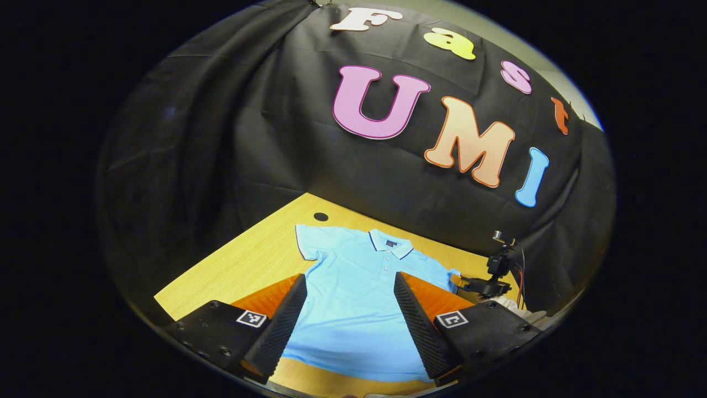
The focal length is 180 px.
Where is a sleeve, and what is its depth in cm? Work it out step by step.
Location: (317, 238)
Endpoints: (296, 242), (337, 242)
Span in the image = 337 - 296 = 41 px
True span ≈ 12.0 cm
Depth = focal length * true span / span in the image = 180 * 12.0 / 41 = 52.7 cm
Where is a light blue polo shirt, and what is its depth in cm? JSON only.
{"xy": [354, 261], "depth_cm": 46.2}
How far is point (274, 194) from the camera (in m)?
0.74
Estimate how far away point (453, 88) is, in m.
0.43
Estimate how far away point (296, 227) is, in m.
0.53
